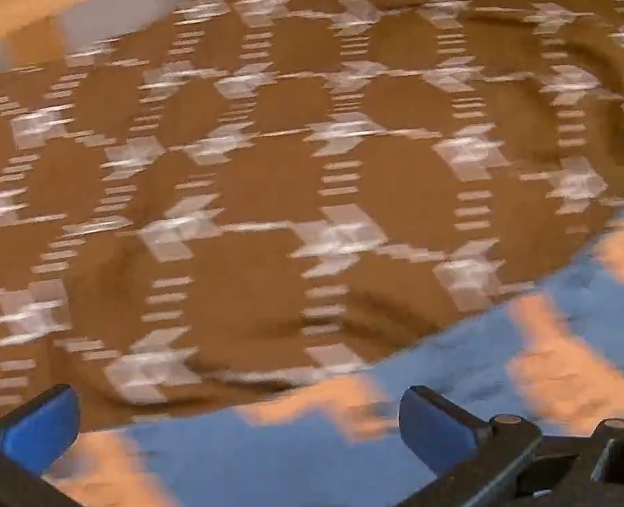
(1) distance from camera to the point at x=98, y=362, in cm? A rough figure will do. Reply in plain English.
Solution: The scene depth at the point at x=98, y=362 is 20cm.
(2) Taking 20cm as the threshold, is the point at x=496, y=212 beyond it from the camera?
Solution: yes
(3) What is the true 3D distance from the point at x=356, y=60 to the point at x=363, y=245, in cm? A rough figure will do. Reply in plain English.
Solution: The actual distance between the point at x=356, y=60 and the point at x=363, y=245 is close to 16cm.
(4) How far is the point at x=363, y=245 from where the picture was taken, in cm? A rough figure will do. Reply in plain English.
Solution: The point at x=363, y=245 has a depth from the camera of 23cm.
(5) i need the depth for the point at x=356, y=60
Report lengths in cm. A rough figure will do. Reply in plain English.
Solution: The distance from the camera to the point at x=356, y=60 is 32cm.
